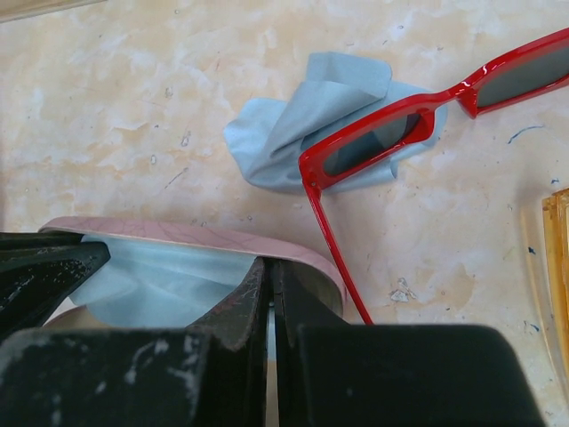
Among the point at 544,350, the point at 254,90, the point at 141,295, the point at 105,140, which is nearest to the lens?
the point at 544,350

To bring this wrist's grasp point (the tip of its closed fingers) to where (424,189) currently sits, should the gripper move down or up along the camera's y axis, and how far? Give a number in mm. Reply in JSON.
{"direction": "up", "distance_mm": 34}

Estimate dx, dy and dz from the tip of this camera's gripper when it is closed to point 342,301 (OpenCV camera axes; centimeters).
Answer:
(3.1, 1.9, 1.4)

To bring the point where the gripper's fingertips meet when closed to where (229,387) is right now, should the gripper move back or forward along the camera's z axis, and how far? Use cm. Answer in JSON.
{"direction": "back", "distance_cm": 10.8}

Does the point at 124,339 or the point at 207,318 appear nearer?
the point at 124,339

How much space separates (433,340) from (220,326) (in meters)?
0.054

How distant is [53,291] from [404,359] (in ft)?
0.578

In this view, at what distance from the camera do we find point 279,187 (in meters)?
0.190

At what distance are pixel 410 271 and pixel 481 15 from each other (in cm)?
14.5

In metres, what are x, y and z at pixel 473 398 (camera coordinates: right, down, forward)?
(0.017, 0.016, 0.030)

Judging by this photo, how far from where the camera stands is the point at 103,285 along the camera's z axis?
0.590 feet

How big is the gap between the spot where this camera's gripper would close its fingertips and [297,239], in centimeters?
4.2

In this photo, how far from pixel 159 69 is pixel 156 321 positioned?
16.5 centimetres

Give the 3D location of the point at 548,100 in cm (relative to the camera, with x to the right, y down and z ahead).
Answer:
(13.1, -5.7, 17.1)

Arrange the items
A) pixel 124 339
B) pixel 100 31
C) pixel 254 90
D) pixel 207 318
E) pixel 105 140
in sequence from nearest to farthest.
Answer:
pixel 124 339 < pixel 207 318 < pixel 254 90 < pixel 105 140 < pixel 100 31

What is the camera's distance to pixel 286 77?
0.689 feet

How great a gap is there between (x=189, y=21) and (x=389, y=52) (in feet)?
0.450

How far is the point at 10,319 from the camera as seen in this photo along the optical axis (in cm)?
14.8

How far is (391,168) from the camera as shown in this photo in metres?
0.183

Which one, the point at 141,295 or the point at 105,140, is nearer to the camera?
the point at 141,295

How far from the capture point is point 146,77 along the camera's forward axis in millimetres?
237

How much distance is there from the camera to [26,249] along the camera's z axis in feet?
0.486

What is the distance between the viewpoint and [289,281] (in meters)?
0.111

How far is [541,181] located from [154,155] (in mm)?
216

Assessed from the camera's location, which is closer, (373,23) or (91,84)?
(373,23)

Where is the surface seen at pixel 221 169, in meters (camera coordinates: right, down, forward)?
(-0.037, -0.028, 0.209)

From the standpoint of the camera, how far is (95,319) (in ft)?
0.636
